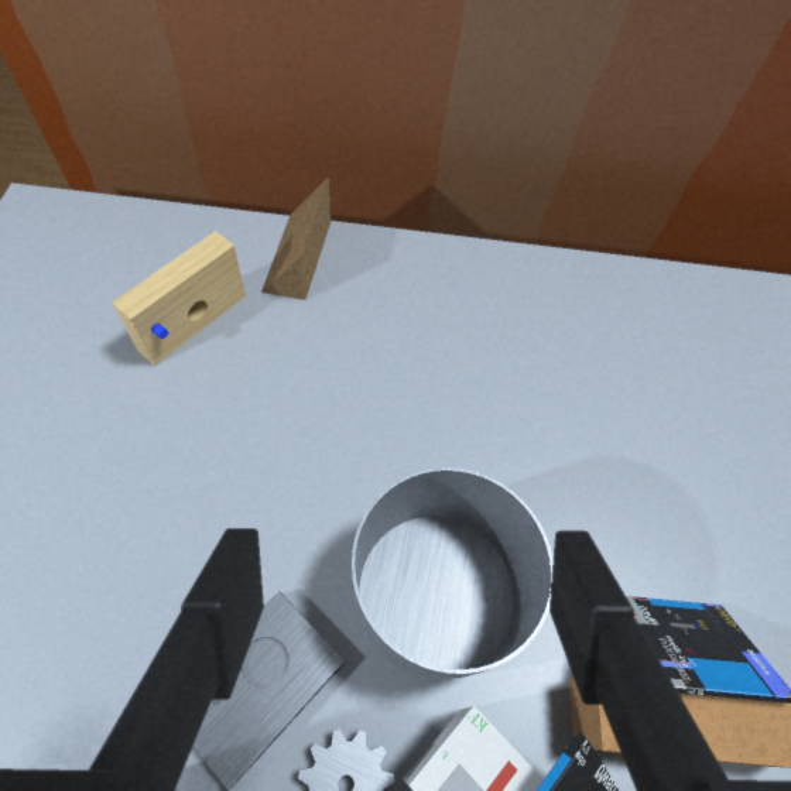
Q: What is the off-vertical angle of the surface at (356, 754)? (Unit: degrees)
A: 90
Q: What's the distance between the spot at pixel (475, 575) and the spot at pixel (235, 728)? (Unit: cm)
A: 16.4
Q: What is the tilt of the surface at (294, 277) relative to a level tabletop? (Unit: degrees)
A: 90
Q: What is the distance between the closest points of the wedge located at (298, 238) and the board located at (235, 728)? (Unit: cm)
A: 23.6
